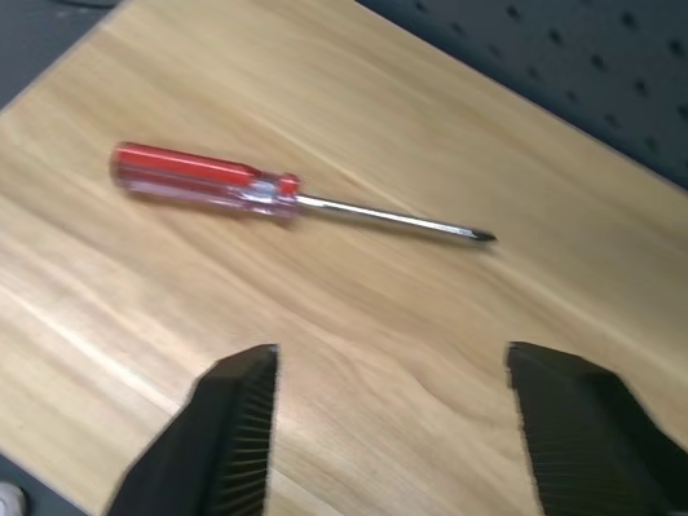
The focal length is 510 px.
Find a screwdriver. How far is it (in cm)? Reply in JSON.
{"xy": [149, 171], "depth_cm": 23.4}
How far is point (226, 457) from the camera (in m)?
0.068
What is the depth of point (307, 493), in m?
0.214
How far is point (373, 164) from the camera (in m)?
0.263
